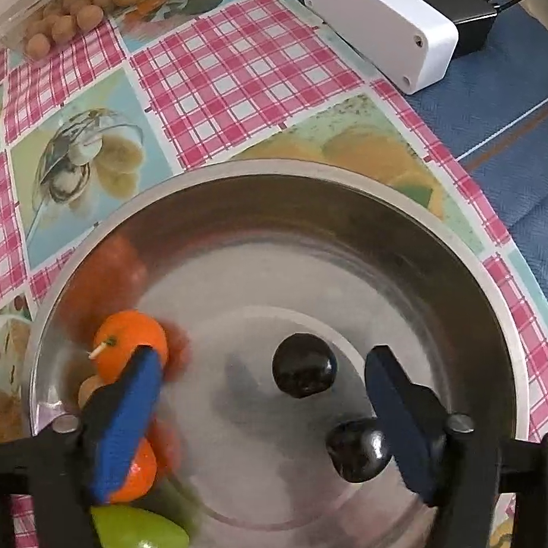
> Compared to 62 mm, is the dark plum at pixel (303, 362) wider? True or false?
False
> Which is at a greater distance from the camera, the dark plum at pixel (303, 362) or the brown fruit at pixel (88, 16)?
The brown fruit
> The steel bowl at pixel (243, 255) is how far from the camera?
~18.0 cm
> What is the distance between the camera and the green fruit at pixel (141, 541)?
~12.1 cm
